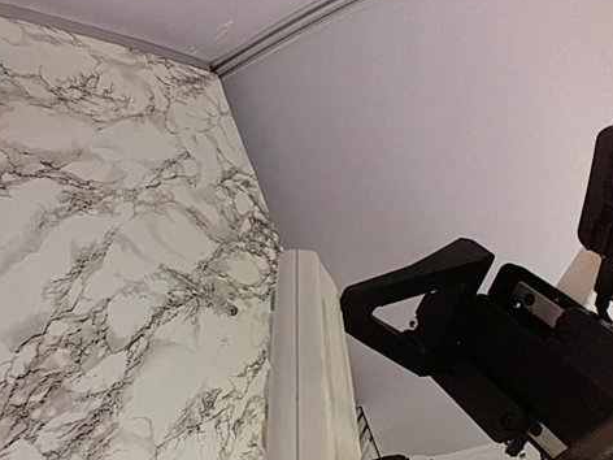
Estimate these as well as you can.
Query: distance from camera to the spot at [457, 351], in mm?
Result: About 190 millimeters from the camera.
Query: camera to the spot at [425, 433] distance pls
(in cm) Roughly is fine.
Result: Approximately 76 centimeters.
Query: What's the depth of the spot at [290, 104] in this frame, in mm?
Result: It's roughly 796 millimeters from the lens.
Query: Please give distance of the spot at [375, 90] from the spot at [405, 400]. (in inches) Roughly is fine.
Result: Roughly 22 inches.
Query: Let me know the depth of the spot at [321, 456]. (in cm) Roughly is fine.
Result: Close to 8 centimeters.
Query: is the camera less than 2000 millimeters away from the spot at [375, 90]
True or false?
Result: True
